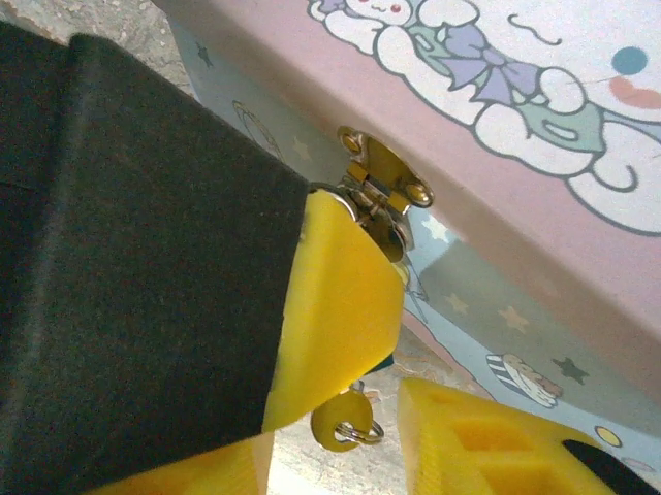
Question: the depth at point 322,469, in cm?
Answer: Approximately 17.4 cm

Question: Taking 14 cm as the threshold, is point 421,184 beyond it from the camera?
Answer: No

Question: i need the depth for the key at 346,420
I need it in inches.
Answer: Approximately 3.6 in

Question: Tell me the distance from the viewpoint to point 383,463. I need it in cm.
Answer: Approximately 17.2 cm

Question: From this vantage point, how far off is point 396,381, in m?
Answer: Approximately 0.175 m

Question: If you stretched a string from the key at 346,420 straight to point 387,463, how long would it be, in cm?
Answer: Approximately 10.0 cm

